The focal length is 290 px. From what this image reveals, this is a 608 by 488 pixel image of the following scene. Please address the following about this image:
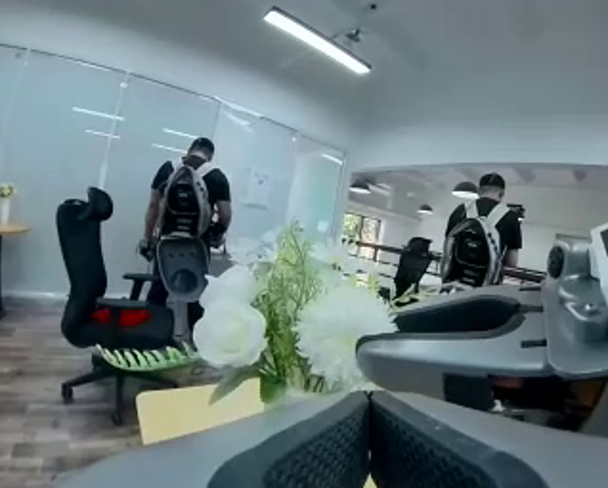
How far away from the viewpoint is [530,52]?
2529mm

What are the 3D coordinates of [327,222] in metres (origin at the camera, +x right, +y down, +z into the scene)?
(0.401, -0.363, 4.938)

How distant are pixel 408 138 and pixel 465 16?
1904 mm

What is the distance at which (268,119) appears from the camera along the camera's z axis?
408.8 cm

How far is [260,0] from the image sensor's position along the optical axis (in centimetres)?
316.6

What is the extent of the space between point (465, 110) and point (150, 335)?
4.187m

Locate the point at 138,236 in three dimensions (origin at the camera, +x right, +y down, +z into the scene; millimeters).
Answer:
(-1970, -95, 3348)

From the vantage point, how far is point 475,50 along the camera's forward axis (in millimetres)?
3142

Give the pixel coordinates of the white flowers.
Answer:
(280, 324)

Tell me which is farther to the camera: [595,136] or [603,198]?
[603,198]

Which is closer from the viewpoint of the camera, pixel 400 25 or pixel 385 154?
pixel 400 25

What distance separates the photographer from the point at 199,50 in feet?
11.104

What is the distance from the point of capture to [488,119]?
305.6 cm

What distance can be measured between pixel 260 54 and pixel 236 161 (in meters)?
1.613

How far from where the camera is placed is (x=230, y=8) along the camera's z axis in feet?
11.010

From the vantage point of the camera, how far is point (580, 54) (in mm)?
2048

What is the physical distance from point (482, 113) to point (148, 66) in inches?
165.80
